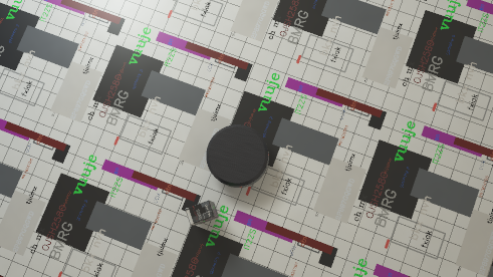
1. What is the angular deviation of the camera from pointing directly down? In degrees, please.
around 10°
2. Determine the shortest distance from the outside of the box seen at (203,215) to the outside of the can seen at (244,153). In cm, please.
around 2.9 centimetres
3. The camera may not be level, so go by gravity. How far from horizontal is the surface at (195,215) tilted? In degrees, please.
around 1°
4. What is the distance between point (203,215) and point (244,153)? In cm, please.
around 10.1 centimetres
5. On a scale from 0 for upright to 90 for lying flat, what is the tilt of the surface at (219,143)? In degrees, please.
around 89°
